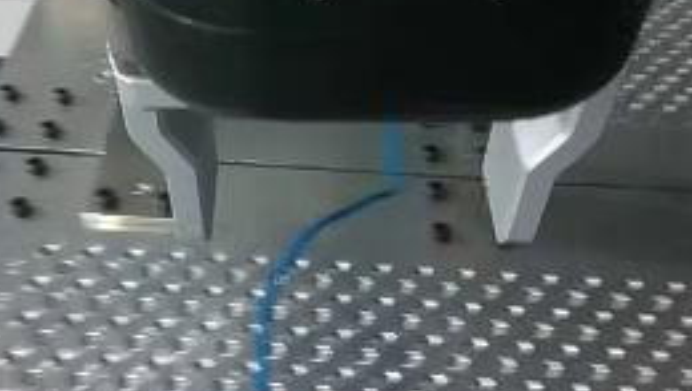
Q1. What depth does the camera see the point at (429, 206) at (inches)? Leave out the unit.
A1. 16.7

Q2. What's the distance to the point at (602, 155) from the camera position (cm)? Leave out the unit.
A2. 46.6

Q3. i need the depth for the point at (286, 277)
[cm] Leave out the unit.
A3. 38.3

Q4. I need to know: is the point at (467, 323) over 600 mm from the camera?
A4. nope

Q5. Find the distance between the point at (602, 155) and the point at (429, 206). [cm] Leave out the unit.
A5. 11.2

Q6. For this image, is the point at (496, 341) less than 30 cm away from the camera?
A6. nope

